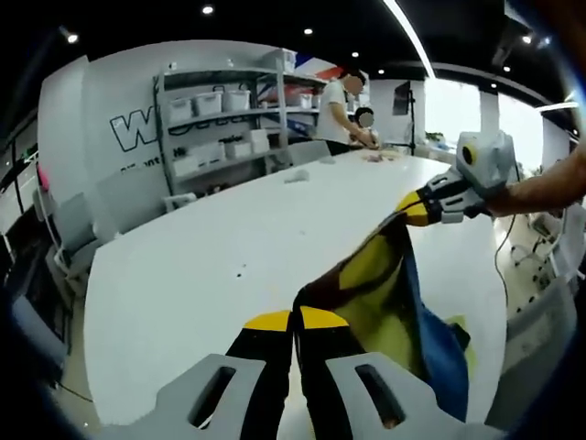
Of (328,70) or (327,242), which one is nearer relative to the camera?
(327,242)

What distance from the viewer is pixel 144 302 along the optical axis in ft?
1.059

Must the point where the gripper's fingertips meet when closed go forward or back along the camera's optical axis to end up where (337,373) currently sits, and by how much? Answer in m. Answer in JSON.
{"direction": "back", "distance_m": 0.079}

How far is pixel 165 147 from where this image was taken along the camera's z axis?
166.9cm

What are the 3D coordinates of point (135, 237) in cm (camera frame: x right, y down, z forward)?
(-66.3, 7.5, 59.2)

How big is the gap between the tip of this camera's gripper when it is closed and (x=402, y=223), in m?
0.173

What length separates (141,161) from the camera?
1.756 meters

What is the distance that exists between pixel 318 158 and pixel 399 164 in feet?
2.191

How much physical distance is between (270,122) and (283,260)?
3.141m

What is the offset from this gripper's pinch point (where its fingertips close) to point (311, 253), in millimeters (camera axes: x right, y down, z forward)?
(39, 33, 349)

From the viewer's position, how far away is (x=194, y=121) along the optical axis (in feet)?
5.415

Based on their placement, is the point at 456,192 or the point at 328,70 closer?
the point at 456,192

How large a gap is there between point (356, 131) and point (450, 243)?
1.600m

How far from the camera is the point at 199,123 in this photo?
7.231 feet

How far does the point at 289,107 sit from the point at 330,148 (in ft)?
4.387

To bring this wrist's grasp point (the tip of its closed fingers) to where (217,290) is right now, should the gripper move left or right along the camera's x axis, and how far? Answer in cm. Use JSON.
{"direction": "left", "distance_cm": 16.9}

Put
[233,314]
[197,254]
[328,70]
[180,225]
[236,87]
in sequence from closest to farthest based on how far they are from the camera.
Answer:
[233,314]
[197,254]
[180,225]
[236,87]
[328,70]

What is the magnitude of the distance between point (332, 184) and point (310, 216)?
34.7 cm

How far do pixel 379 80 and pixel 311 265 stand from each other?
6281 mm

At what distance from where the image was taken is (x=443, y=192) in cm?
20.7

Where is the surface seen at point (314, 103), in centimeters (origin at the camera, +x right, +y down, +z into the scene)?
(30.6, -203.2, 295.1)

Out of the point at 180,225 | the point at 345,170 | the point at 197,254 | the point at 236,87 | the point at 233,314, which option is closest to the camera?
the point at 233,314

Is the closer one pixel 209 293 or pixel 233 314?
pixel 233 314

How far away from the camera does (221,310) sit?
327mm

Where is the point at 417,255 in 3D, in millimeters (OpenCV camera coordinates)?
(309, 91, 421)

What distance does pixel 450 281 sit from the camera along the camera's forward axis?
320 mm

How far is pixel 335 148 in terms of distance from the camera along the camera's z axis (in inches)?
71.69
